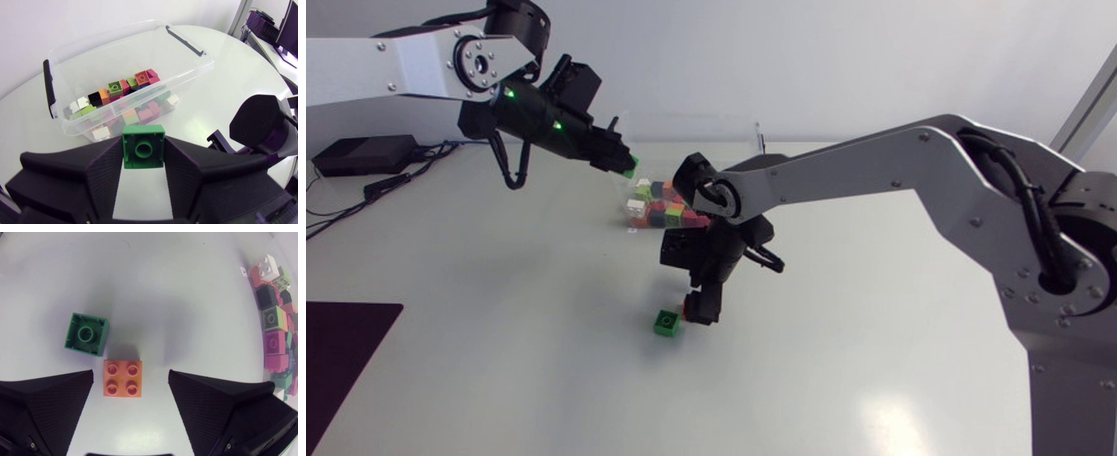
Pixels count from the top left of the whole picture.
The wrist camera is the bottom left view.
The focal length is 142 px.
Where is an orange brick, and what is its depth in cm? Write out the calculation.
Location: (123, 378)
Edge pixels: (103, 378), (141, 378)
Span in the image = 141 − 103 = 38 px
Physical span ≈ 3.1 cm
Distance from the camera = focal length × physical span ÷ span in the image = 142 × 3.1 ÷ 38 = 11.6 cm
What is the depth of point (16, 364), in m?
0.124
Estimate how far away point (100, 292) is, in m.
0.140
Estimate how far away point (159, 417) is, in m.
0.124
